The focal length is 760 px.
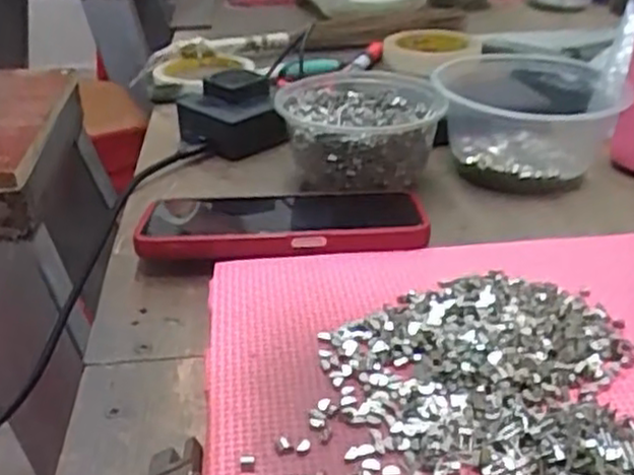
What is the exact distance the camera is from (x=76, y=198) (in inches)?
37.53

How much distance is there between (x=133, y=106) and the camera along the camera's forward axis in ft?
4.881

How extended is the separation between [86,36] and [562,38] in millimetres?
1220

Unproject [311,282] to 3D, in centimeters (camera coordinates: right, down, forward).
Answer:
(-0.3, 2.4, 39.6)

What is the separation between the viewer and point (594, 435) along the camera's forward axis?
0.282 metres

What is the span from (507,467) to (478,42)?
57.0 centimetres

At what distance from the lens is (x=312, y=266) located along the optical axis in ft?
1.353

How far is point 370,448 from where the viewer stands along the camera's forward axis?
0.289 m

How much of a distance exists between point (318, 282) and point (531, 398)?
0.131m

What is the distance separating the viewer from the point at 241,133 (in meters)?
0.557

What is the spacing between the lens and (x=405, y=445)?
0.290 m

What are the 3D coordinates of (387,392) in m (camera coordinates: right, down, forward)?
(0.029, 0.064, 0.314)

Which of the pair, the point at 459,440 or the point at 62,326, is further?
the point at 62,326

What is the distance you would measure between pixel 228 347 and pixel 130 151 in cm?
79.4

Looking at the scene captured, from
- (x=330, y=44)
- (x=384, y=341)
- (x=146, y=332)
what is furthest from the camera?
(x=330, y=44)

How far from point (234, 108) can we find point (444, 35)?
0.971 feet

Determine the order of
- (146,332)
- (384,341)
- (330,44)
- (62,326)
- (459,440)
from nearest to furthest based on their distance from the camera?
(459,440) → (384,341) → (146,332) → (62,326) → (330,44)

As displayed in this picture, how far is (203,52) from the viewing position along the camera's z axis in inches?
29.71

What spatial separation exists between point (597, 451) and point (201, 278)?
226 mm

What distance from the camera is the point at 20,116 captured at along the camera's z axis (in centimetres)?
76.5

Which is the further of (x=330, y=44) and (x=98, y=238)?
(x=98, y=238)

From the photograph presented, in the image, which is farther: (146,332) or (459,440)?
(146,332)

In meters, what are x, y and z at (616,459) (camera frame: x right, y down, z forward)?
(0.107, 0.080, 0.270)
